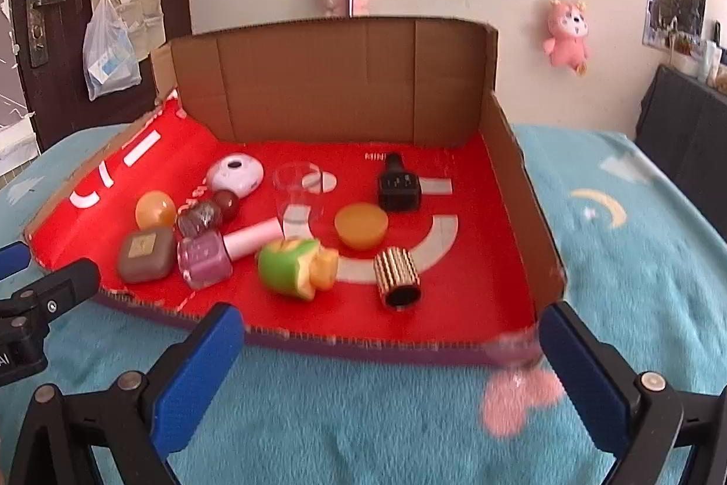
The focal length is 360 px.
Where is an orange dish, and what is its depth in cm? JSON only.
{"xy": [361, 226], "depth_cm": 25.0}
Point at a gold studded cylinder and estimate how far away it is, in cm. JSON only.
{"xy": [398, 277], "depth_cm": 20.0}
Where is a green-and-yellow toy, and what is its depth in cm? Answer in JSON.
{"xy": [296, 267], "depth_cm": 19.3}
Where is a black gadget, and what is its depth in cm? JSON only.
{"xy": [398, 186], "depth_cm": 28.9}
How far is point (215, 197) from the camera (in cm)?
26.4
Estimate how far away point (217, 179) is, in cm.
28.8
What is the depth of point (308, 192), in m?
0.31
